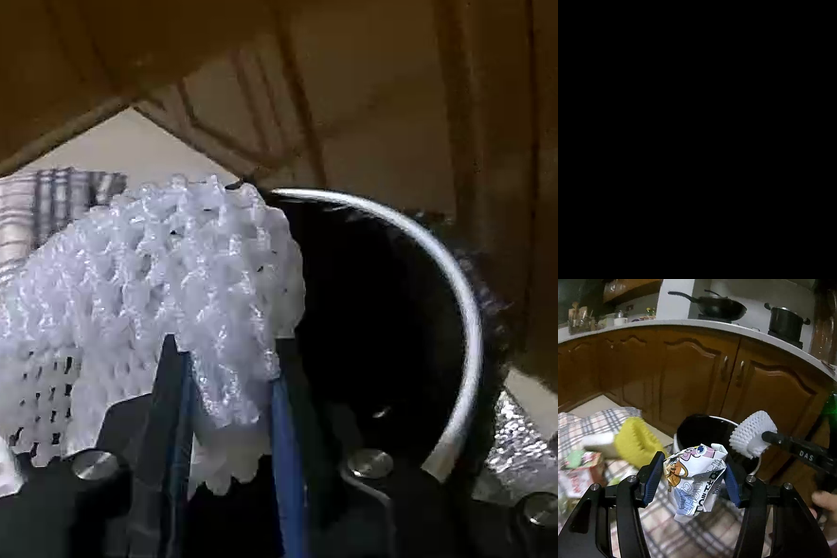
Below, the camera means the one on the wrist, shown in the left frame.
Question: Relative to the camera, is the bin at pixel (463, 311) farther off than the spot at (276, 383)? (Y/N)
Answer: Y

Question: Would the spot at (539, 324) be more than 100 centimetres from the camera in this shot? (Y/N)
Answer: N

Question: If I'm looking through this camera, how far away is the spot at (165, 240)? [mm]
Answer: Depth: 123 millimetres.

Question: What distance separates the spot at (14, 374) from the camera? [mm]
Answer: 125 millimetres.

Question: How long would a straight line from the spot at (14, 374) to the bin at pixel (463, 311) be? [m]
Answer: I get 0.163 metres.

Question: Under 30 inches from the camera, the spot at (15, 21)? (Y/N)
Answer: N

